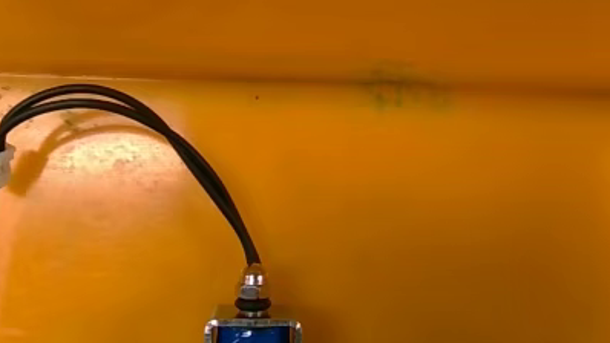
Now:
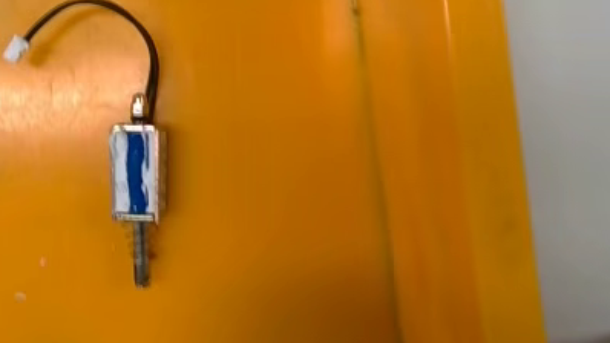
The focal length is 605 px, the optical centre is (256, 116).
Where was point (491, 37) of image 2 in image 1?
out of view
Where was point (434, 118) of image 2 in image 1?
out of view
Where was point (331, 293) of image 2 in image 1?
out of view
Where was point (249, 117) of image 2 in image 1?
out of view
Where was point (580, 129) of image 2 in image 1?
out of view
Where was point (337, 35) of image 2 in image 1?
out of view
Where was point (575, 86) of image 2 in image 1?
out of view
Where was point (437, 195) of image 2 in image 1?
out of view
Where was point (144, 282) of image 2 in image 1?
out of view
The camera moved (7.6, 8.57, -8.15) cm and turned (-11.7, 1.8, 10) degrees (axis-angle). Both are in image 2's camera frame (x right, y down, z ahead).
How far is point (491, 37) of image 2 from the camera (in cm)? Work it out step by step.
Match in image 1: out of view, so can't triangulate
Estimated depth: about 14.2 cm
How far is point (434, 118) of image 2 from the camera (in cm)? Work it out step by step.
Match in image 1: out of view, so can't triangulate
Estimated depth: about 15.5 cm
